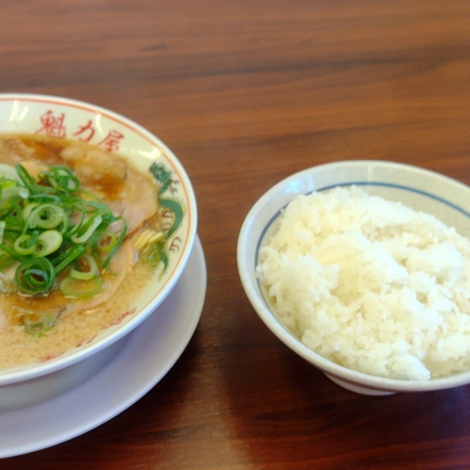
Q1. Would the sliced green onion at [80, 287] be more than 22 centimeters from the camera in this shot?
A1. yes

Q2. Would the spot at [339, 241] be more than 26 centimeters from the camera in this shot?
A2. yes

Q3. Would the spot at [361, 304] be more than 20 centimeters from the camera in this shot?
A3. yes

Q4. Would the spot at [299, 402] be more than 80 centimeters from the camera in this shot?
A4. no

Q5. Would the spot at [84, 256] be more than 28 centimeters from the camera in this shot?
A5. yes

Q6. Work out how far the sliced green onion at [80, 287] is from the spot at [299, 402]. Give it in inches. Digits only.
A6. 4.9

